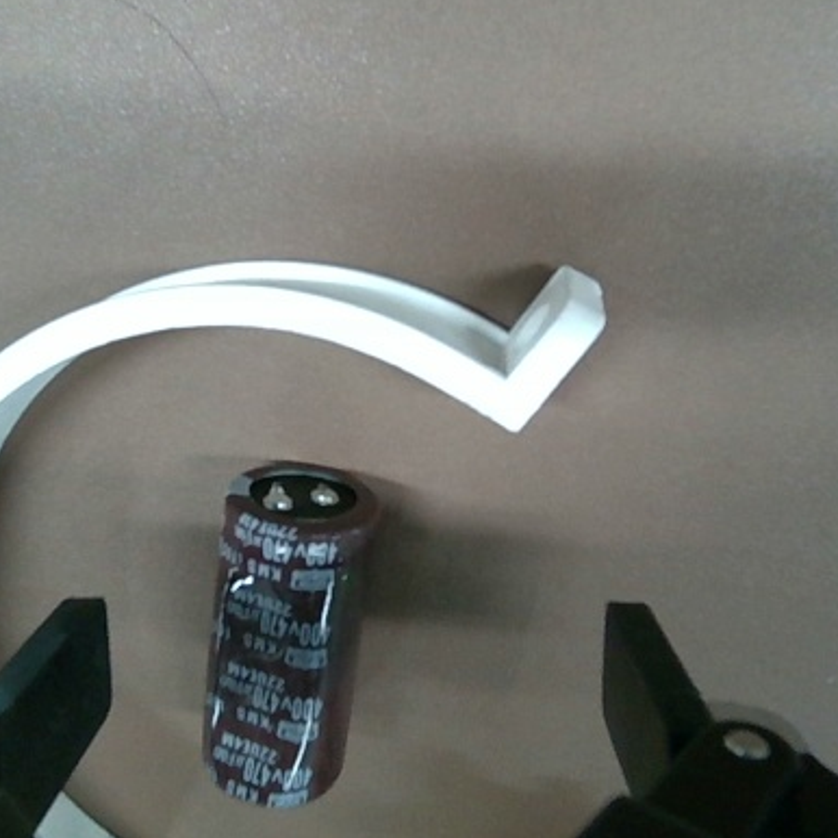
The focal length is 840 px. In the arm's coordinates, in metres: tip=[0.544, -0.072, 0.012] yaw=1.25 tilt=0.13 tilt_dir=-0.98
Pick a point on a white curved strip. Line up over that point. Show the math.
White curved strip: pixel (496, 370)
Where the gripper would land: (355, 648)
Gap right in the picture: about 0.027 m
Gap up in the picture: about 0.058 m
Picture right, in the arm's axes = (cos(yaw), sin(yaw)) = (cos(1.25), sin(1.25)) = (0.315, 0.949)
Picture up, in the arm's axes = (-sin(yaw), cos(yaw)) = (-0.949, 0.315)
Move = gap right * picture right + gap up * picture up = 0.027 * (0.315, 0.949) + 0.058 * (-0.949, 0.315) = (-0.047, 0.044) m
Goal = tip + move = (0.544, -0.072) + (-0.047, 0.044) = (0.497, -0.028) m
Distance to move = sqrt((-0.047)^2 + 0.044^2) = 0.064 m
Lined up to begin with (within 0.02 m)? 0.064 >= 0.02, so no
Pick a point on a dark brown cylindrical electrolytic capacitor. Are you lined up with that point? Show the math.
Dark brown cylindrical electrolytic capacitor: pixel (298, 522)
Where the gripper would land: (355, 648)
Gap right in the picture: about -0.008 m
Gap up in the picture: about 0.030 m
Picture right, in the arm's axes = (cos(yaw), sin(yaw)) = (cos(1.25), sin(1.25)) = (0.315, 0.949)
Picture up, in the arm's axes = (-sin(yaw), cos(yaw)) = (-0.949, 0.315)
Move = gap right * picture right + gap up * picture up = -0.008 * (0.315, 0.949) + 0.030 * (-0.949, 0.315) = (-0.031, 0.002) m
Goal = tip + move = (0.544, -0.072) + (-0.031, 0.002) = (0.513, -0.070) m
Distance to move = sqrt((-0.031)^2 + 0.002^2) = 0.031 m
Lined up (within 0.02 m)? 0.031 >= 0.02, so no
